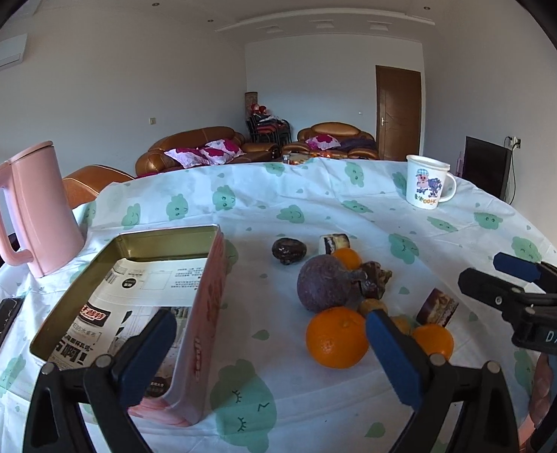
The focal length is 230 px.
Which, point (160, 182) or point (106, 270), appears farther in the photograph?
point (160, 182)

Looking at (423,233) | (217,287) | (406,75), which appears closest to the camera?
(217,287)

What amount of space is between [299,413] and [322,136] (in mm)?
3919

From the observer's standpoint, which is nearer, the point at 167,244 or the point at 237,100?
the point at 167,244

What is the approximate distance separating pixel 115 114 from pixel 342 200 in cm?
273.9

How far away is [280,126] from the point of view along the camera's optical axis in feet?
13.469

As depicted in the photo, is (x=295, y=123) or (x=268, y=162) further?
(x=295, y=123)

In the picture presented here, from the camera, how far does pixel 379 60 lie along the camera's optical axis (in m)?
3.244

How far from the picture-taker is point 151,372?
68 millimetres

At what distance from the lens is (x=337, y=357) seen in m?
0.131

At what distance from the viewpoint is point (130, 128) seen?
2.157 m

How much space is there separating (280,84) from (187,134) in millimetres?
2421

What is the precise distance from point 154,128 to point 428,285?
3196mm

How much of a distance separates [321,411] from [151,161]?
2.732 metres

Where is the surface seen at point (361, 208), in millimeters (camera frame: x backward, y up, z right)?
(-396, 33, 149)

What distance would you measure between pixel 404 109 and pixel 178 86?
12.829 ft

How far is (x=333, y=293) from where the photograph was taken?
17.2 cm

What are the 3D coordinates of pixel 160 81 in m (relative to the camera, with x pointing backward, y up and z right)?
(-2.367, 1.987, -1.544)

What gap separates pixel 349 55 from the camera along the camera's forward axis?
3.392 metres

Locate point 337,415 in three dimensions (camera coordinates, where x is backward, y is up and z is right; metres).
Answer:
(-0.108, -0.119, 0.039)

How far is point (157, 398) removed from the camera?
8.0 cm

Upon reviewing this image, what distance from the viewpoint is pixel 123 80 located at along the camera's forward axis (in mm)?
1852

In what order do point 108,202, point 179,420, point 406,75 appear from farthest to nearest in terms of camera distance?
point 406,75, point 108,202, point 179,420
